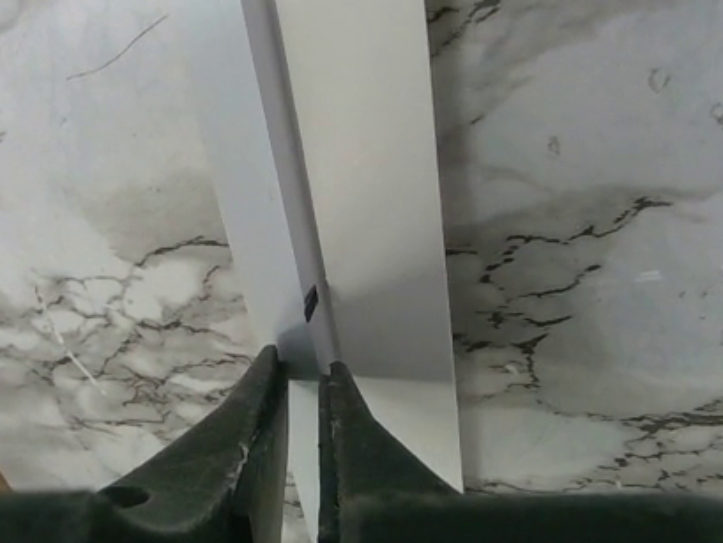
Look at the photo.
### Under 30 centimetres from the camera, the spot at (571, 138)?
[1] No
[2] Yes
2

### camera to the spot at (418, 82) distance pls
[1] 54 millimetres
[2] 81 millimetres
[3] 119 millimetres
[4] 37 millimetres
3

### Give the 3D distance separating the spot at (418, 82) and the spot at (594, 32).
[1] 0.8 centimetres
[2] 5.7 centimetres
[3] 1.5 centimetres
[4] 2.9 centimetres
4

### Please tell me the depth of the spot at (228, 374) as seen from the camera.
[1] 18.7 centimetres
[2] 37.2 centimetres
1

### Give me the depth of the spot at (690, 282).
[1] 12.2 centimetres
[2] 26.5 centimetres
1

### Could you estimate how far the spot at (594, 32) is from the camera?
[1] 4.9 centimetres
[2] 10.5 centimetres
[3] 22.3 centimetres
2

